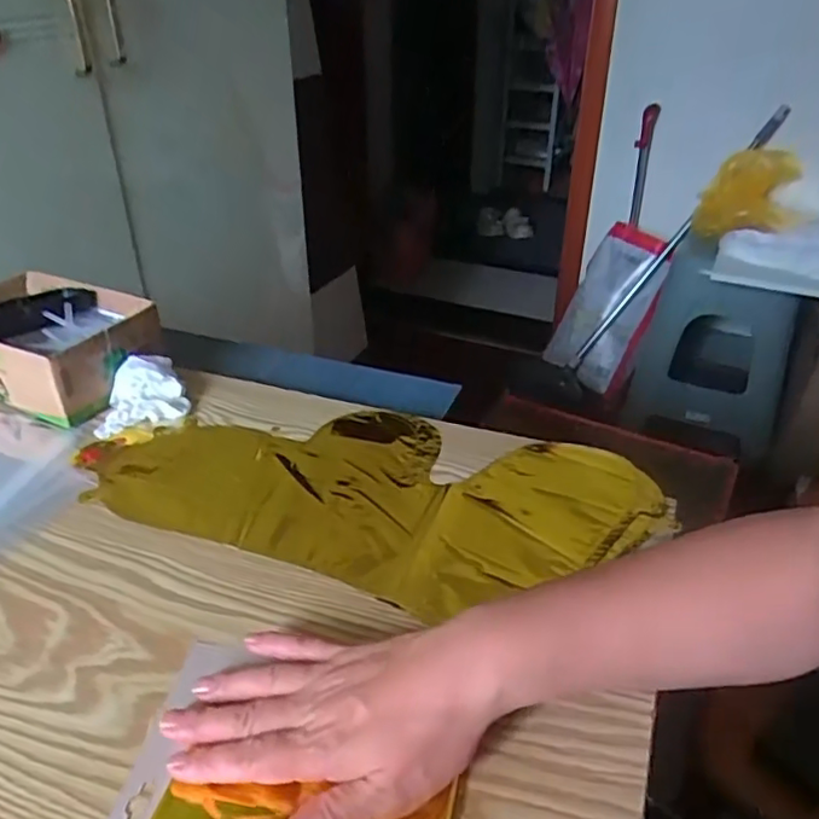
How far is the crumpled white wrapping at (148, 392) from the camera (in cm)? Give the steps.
Endpoints: (170, 359), (95, 437)
Real size: about 9.5 cm
Size in the image = sqrt((170 - 95)^2 + (437 - 359)^2) = 108 px
Focal length: about 700 px
Distance from the camera = focal length * real size / size in the image = 700 * 9.5 / 108 = 61.6 cm
